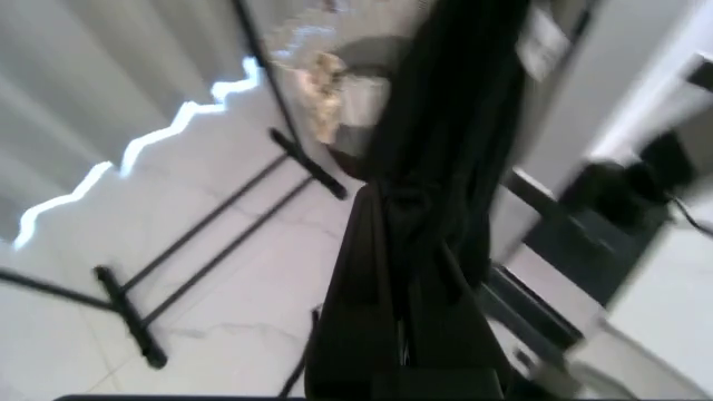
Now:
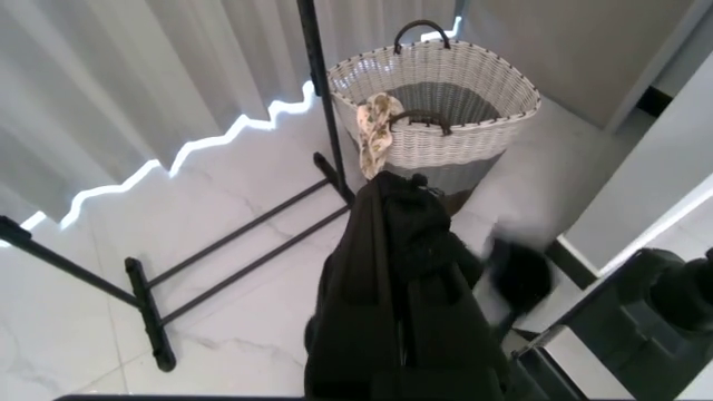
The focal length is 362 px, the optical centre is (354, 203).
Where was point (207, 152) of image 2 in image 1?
[160, 145]
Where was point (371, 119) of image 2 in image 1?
[315, 81]
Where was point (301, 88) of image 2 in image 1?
[241, 65]
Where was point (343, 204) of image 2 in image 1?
[307, 175]
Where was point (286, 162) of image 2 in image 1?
[242, 142]
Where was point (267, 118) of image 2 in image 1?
[213, 101]
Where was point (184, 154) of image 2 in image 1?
[135, 151]
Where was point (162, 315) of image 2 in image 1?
[143, 316]
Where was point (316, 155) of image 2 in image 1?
[272, 130]
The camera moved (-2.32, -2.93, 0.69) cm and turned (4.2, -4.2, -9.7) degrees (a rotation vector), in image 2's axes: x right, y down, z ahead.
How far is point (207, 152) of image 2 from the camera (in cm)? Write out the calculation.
Same point in image 1: (160, 145)
Lens distortion: small
With the camera's turn undone = (160, 145) rotated by (-4.2, 4.2, 9.7) degrees = (204, 145)
Disparity in y = 145 - 152 = -7 px, too small to triangulate
Depth ≈ 143.8 cm
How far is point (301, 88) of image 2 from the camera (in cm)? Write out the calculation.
Same point in image 1: (241, 65)
Lens distortion: small
With the camera's turn undone = (241, 65) rotated by (-4.2, 4.2, 9.7) degrees = (293, 83)
Disparity in x = 293 - 301 = -8 px, too small to triangulate
Depth ≈ 151.4 cm
